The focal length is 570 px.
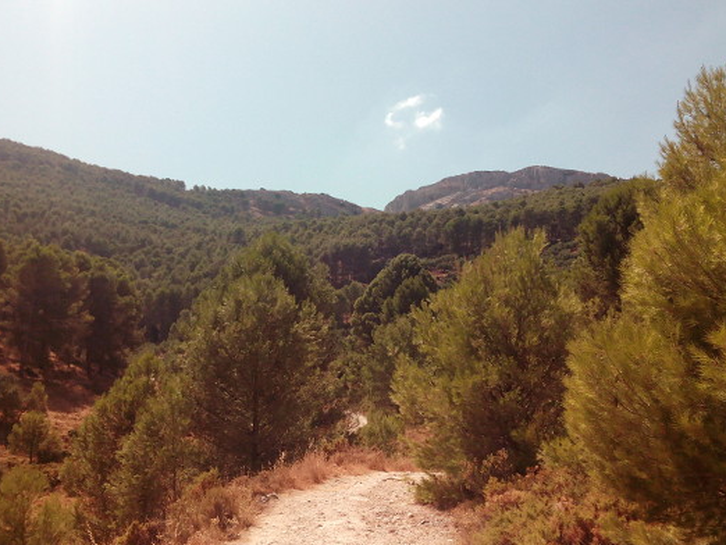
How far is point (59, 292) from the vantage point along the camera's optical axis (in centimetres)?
4835

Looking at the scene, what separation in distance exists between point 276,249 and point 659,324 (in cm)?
2440

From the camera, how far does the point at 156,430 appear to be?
16114 millimetres

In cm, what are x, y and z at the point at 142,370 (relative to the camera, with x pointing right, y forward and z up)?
(-780, 1991, -349)

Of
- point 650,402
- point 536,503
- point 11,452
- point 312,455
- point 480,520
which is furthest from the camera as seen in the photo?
point 11,452

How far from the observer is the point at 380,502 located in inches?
472

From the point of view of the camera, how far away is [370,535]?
9.91 metres

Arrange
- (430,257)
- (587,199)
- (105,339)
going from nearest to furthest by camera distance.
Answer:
(105,339) → (587,199) → (430,257)

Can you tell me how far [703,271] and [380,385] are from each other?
26.5 metres

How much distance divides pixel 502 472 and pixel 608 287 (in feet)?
33.9

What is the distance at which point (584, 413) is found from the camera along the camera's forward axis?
16.5 ft

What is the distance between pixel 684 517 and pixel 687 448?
87 cm

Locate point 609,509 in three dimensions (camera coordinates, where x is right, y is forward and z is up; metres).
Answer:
(2.91, 6.61, -2.80)

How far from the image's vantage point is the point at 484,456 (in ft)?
35.3

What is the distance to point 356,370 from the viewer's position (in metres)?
33.1

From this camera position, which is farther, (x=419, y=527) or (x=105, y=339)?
(x=105, y=339)

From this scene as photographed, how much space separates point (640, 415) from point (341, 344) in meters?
33.6

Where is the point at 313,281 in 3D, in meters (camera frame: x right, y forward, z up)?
(-2.62, 30.02, -0.51)

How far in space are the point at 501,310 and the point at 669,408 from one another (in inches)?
251

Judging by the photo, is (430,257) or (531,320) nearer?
(531,320)

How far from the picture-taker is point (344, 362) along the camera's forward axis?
1326 inches

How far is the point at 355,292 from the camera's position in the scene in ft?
208

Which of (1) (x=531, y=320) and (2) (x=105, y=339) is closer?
(1) (x=531, y=320)
